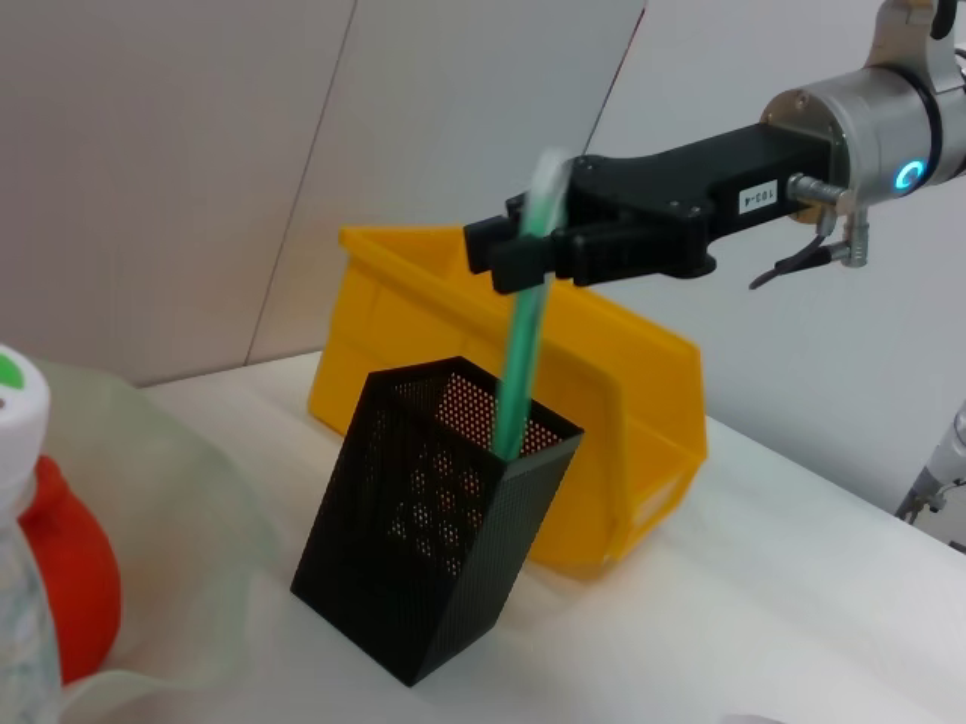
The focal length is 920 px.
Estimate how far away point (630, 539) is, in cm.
48.3
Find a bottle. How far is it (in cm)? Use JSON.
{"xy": [27, 640], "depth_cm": 15.4}
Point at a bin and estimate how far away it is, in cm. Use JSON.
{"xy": [601, 512], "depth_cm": 46.5}
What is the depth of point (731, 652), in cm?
49.5
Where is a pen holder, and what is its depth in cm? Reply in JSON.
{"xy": [427, 521], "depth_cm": 36.1}
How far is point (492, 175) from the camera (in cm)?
75.8
